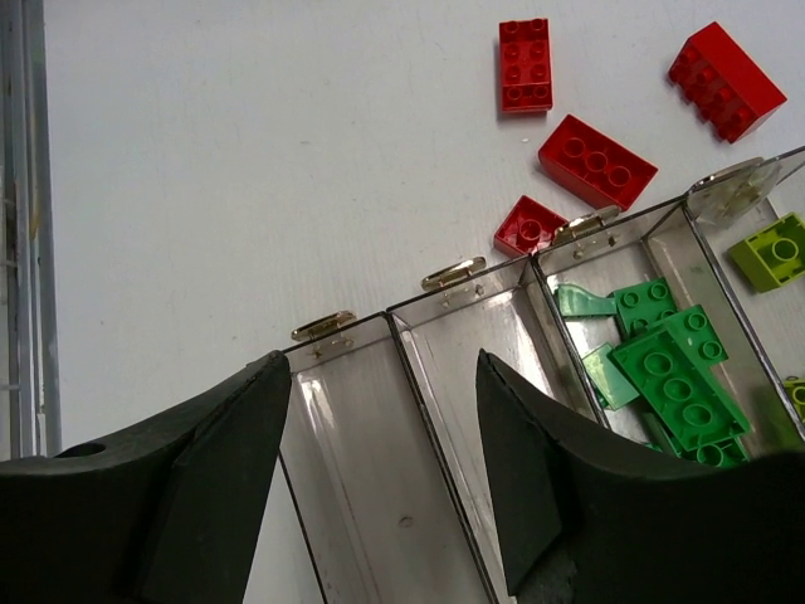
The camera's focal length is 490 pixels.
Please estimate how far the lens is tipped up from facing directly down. approx. 14°
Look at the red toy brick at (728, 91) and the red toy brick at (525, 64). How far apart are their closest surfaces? approx. 74mm
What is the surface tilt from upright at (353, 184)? approx. 90°
